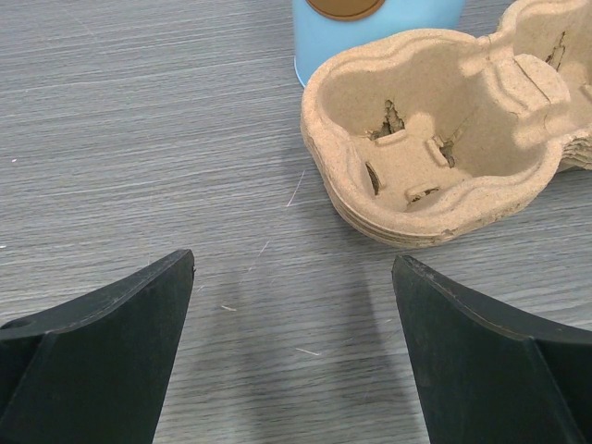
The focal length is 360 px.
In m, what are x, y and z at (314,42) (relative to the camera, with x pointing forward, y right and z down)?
(0.212, 0.010, -0.106)

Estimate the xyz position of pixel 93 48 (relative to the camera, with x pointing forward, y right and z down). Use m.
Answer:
(0.286, -0.163, -0.138)

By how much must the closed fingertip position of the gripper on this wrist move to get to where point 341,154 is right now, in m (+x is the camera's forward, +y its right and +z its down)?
(0.005, 0.022, -0.047)

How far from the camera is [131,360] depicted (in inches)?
3.84

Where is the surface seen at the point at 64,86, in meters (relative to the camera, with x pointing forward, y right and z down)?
(0.268, -0.175, -0.101)

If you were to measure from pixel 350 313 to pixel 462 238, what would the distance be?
0.077 meters

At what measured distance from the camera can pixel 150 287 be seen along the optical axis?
0.358 feet

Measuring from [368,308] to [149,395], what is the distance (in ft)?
0.373

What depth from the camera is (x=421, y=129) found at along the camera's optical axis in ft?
0.681

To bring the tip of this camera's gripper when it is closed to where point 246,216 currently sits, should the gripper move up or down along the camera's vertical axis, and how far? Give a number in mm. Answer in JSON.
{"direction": "up", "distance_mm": 21}

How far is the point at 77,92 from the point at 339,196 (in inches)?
9.08

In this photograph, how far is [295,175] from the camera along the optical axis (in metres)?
0.226

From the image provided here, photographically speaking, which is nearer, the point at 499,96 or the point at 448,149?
the point at 499,96

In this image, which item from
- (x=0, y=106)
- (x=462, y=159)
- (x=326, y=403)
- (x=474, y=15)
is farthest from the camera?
(x=474, y=15)

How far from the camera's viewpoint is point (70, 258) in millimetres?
206

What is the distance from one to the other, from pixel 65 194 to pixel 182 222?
3.19 inches

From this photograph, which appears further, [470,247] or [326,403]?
[470,247]

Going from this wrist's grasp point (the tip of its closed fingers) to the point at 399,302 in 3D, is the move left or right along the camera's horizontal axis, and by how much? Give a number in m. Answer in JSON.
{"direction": "right", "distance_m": 0.043}

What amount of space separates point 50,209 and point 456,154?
0.242m

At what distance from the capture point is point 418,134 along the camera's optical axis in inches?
8.14

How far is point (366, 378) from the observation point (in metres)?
0.173

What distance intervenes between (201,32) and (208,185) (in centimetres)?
14.6

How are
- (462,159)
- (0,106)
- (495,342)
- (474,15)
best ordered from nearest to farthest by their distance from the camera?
(495,342) → (462,159) → (0,106) → (474,15)

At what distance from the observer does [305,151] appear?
233 millimetres

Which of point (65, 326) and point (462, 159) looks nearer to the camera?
point (65, 326)

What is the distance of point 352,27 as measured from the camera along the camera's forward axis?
18.8cm

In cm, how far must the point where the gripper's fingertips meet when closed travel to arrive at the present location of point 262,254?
5.6
